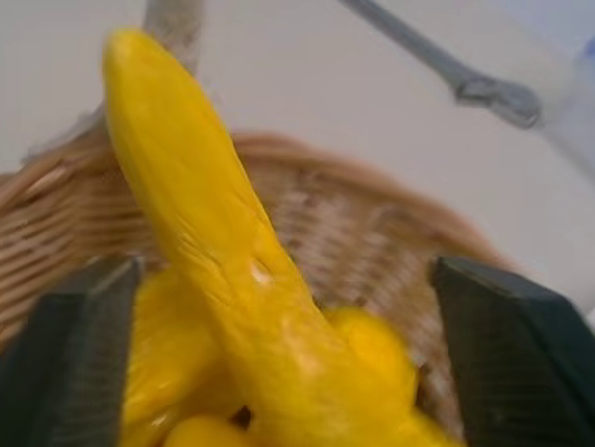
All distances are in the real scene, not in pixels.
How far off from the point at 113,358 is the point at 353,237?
0.535ft

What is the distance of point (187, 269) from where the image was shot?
159 millimetres

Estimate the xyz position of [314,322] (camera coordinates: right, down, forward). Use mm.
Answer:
(4, 27, 165)

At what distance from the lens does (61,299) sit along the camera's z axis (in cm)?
7.6

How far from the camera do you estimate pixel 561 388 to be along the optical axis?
67mm

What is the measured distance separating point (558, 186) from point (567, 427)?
16.90 inches

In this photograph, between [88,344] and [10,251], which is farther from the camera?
[10,251]

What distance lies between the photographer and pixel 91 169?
18.6cm

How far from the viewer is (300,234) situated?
238 millimetres

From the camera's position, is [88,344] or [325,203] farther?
[325,203]

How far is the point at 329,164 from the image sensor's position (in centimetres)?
21.6

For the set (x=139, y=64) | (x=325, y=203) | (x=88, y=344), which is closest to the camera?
(x=88, y=344)

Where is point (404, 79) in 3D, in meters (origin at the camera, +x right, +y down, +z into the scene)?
(0.087, -0.119, 0.517)

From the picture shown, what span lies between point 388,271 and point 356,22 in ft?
1.29

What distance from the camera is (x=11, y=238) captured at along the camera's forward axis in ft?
0.56

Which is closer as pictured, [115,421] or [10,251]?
[115,421]

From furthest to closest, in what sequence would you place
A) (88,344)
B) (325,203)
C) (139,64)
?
1. (325,203)
2. (139,64)
3. (88,344)

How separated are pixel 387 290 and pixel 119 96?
0.14 meters

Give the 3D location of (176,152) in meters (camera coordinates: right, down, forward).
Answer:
(-0.031, -0.018, 0.154)

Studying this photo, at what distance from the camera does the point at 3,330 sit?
0.571ft

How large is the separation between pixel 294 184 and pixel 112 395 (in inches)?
5.88

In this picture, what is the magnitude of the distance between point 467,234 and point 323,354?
0.08 m

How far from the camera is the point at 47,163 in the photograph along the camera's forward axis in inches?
6.83
